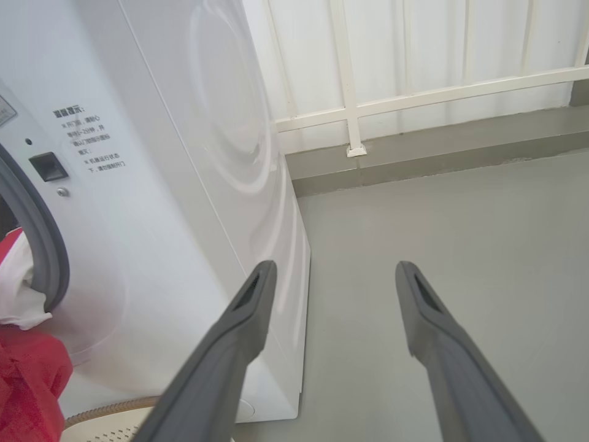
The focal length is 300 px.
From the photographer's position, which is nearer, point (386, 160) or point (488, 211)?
point (488, 211)

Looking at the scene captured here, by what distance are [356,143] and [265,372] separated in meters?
0.819

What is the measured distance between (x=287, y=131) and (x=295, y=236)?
20.04 inches

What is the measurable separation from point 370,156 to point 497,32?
55.3 cm

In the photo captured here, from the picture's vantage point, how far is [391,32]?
2.998ft

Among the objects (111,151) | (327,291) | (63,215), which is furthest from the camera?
(327,291)

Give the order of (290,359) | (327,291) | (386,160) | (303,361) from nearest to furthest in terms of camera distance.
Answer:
1. (290,359)
2. (303,361)
3. (327,291)
4. (386,160)

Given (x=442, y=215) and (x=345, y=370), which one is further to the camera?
(x=442, y=215)

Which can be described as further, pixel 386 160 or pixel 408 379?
pixel 386 160

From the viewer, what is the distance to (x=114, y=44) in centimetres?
20.5

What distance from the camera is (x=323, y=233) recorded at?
2.832ft

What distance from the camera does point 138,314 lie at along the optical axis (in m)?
0.332

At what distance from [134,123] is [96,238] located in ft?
0.457

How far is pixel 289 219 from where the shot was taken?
0.615 m

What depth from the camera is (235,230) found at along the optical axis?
0.350 metres

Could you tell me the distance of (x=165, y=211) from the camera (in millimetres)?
250

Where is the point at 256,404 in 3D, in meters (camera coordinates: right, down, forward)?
(-0.054, 0.268, 0.444)

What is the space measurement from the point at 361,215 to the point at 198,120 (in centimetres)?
65.6

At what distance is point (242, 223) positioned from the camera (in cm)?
37.1

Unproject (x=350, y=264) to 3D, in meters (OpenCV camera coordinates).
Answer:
(0.140, 0.110, 0.737)

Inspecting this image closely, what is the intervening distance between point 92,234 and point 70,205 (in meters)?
0.033

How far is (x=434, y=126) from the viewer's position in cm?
111.7

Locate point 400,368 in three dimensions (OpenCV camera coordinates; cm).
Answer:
(18.4, 25.4, 50.2)
